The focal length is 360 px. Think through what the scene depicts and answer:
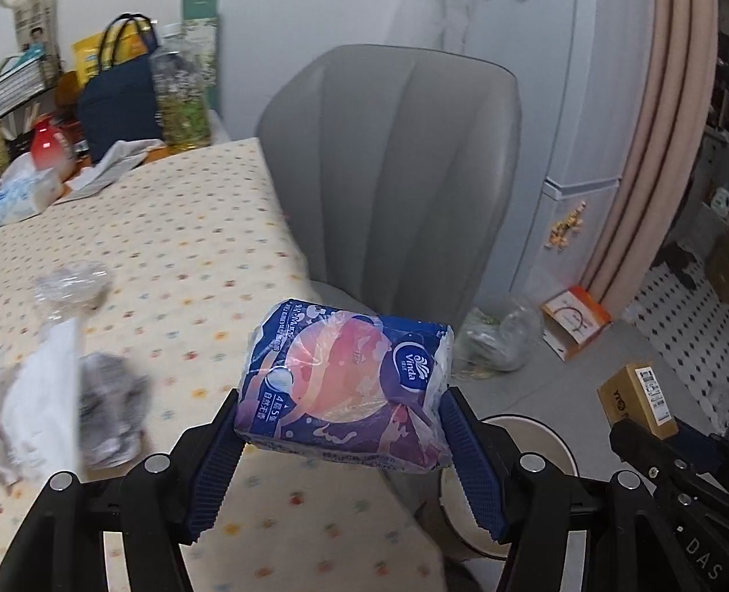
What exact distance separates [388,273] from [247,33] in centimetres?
76.1

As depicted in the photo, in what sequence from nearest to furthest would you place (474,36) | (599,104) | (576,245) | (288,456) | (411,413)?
(411,413), (288,456), (599,104), (474,36), (576,245)

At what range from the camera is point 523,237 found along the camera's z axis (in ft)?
3.21

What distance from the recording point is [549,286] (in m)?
1.12

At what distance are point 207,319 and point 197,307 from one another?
1.7 cm

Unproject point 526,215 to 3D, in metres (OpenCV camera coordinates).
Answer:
(0.470, -0.234, 0.938)

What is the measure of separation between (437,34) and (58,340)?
1.22m

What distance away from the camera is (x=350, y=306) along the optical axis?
0.67 metres

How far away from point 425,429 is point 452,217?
37.6 cm

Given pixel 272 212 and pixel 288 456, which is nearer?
pixel 288 456

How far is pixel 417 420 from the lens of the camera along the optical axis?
0.340ft

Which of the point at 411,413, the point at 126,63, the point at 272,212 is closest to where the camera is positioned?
the point at 411,413

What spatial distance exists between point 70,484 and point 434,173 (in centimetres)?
50.2

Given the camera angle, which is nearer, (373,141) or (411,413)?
(411,413)

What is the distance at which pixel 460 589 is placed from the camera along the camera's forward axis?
206 millimetres

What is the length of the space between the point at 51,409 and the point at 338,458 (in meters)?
0.14

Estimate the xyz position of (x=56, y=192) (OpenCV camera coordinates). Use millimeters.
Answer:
(-518, -182, 415)

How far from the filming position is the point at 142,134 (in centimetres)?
51.0

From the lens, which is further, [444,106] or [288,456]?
[444,106]

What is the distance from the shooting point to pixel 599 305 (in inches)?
46.20

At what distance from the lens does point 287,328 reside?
12.0 centimetres

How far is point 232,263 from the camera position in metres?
0.29

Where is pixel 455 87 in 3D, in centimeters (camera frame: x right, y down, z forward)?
(13.0, -29.0, 42.3)
